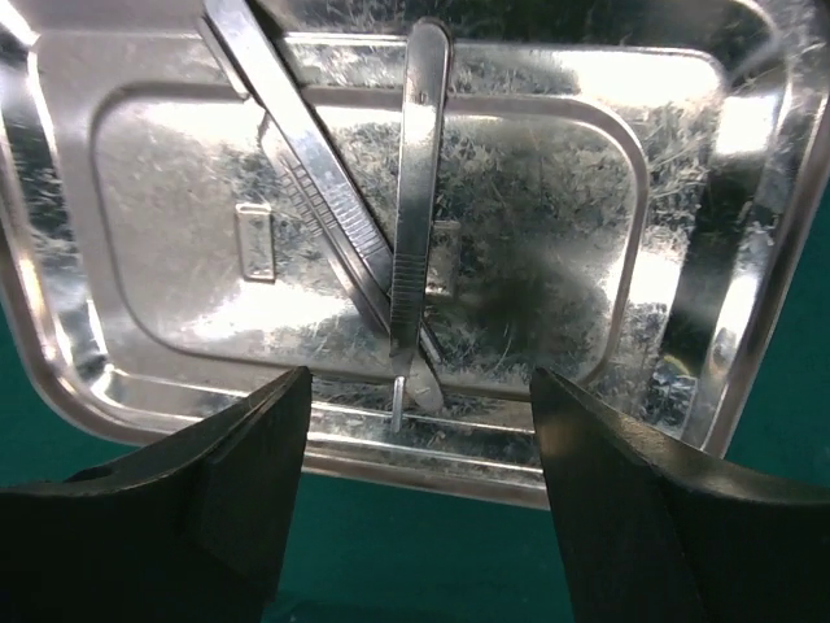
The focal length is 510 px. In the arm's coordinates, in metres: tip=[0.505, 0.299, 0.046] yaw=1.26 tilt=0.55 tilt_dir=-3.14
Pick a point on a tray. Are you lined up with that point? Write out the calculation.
Tray: pixel (632, 174)
Going straight down, the gripper lands at: (433, 350)
Gap right in the picture ≈ 0.055 m
Gap up in the picture ≈ 0.058 m
Picture right, in the arm's axes = (cos(yaw), sin(yaw)) = (cos(1.26), sin(1.26)) = (0.306, 0.952)
Picture up, in the arm's axes = (-sin(yaw), cos(yaw)) = (-0.952, 0.306)
Move = gap right × picture right + gap up × picture up = 0.055 × (0.306, 0.952) + 0.058 × (-0.952, 0.306) = (-0.038, 0.070) m
Target = tip + move = (0.505, 0.299) + (-0.038, 0.070) = (0.467, 0.369) m
Distance to move = √((-0.038)² + 0.070²) = 0.080 m
Lined up (within 0.02 m)? 0.080 ≥ 0.02, so no
